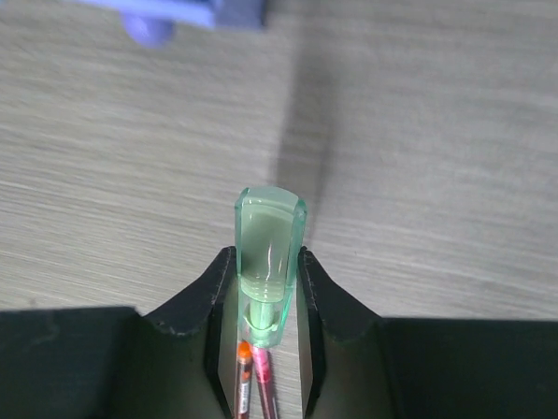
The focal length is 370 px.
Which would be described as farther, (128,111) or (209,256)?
(209,256)

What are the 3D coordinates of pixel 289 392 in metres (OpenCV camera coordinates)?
(0.007, 0.127, 0.251)

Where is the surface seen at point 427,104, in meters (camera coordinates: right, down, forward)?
(0.066, -0.047, 0.163)

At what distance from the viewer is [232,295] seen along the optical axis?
0.101 m

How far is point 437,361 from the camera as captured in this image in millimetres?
32

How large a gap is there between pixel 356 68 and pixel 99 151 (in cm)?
14.4

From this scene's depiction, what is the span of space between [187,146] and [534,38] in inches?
6.36

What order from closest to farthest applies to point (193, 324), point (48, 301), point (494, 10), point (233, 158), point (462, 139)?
point (193, 324) < point (494, 10) < point (462, 139) < point (233, 158) < point (48, 301)

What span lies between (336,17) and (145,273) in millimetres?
182

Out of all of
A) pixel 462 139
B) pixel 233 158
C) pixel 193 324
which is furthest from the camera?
pixel 233 158

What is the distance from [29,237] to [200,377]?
9.15 inches

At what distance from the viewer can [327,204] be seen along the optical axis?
0.627 ft

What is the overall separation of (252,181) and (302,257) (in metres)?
0.074

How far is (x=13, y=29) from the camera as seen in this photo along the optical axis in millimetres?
185

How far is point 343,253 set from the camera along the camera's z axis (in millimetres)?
201

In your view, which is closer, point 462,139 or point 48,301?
point 462,139

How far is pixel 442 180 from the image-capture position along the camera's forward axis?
0.575 feet

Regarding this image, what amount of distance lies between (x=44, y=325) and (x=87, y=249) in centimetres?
22.5

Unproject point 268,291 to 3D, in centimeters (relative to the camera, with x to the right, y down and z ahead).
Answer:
(-0.4, 3.2, 14.2)

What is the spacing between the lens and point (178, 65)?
0.177 metres

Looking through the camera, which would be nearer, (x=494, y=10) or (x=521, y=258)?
(x=494, y=10)

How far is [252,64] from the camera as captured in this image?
0.559ft

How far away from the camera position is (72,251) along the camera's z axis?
0.237 m
